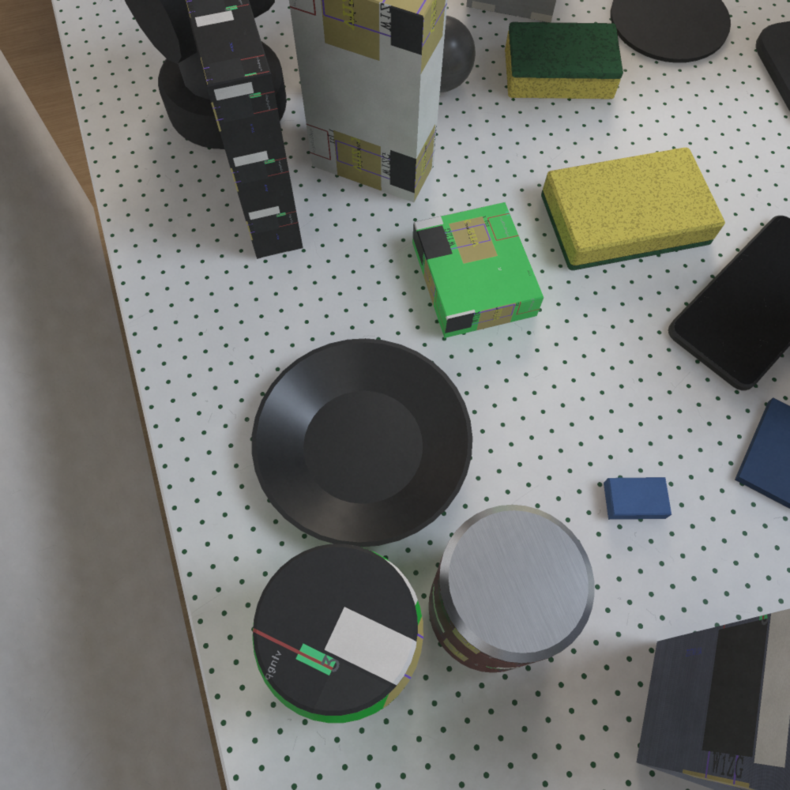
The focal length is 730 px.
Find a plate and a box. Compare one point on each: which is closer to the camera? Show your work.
Plate: pixel (362, 442), depth ≈ 48.2 cm
Box: pixel (247, 120), depth ≈ 42.0 cm
Comparison: 42.0 < 48.2
Answer: box
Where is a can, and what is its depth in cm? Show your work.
Location: (510, 589)
Edge pixels: (485, 509), (532, 662)
Size in pixels = √((532 - 485)² + (662 - 509)²) = 160 px
Real size ≈ 7.3 cm
Depth = focal length × real size / size in pixels = 730 × 7.3 / 160 = 33.3 cm
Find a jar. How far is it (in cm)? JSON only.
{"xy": [337, 633], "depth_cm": 32.7}
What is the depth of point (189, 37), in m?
0.48
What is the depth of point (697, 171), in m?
0.55
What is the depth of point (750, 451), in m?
0.48
